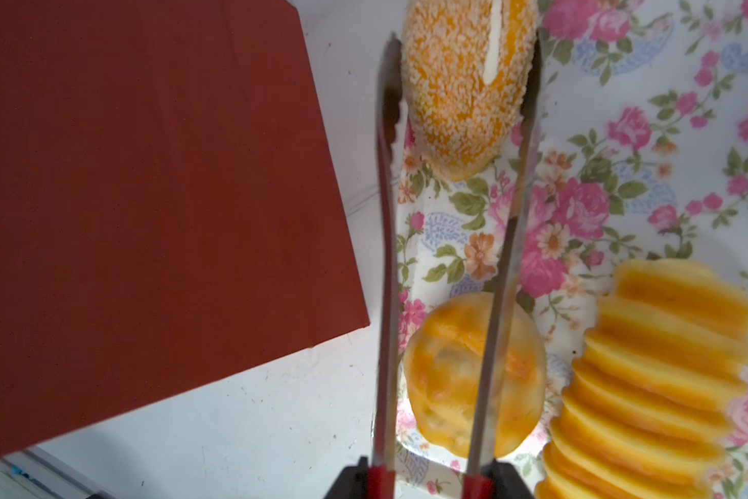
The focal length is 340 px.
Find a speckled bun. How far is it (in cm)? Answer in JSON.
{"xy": [466, 82], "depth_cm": 15.1}
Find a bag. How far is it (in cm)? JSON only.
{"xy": [125, 199], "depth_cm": 10.9}
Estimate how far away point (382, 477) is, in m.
0.087
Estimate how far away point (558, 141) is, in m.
0.183
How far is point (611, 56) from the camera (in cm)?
17.3
